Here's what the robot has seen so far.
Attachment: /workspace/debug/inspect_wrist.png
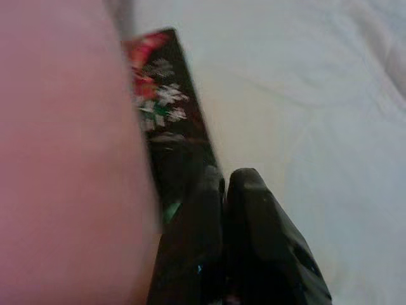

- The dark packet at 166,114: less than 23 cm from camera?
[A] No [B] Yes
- B
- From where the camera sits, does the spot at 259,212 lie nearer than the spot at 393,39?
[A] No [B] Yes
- B
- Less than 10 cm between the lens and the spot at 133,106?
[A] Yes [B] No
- B
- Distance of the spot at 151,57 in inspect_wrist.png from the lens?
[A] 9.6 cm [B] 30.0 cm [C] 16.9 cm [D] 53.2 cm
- C
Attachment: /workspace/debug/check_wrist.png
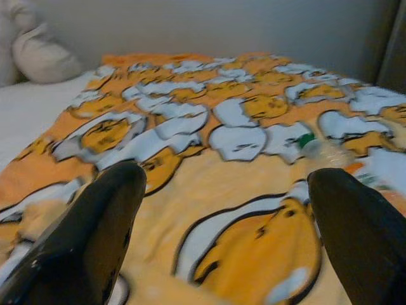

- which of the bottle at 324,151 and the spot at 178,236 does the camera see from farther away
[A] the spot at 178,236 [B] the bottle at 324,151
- B
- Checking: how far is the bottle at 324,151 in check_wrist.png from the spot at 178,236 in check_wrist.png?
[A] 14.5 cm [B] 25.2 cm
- B
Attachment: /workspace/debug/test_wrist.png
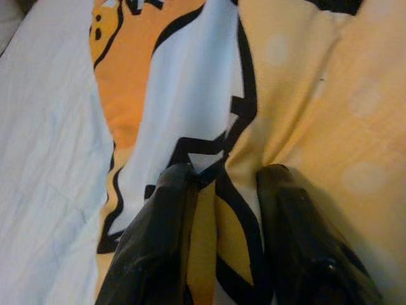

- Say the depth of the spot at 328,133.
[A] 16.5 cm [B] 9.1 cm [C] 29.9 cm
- B
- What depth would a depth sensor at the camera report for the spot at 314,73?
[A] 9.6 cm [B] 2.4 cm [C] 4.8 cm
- A
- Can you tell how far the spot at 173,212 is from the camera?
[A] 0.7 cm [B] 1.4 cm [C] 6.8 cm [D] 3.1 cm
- C
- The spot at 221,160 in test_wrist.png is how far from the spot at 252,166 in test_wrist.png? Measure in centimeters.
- 1.2 cm
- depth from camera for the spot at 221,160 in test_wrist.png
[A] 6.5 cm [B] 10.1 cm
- B
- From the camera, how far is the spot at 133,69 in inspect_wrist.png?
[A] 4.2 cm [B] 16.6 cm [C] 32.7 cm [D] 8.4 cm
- B
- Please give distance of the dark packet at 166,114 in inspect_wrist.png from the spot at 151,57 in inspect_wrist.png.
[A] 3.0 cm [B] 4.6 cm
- B
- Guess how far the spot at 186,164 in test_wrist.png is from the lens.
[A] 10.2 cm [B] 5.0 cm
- A
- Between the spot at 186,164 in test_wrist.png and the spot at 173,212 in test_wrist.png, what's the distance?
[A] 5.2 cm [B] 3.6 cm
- B
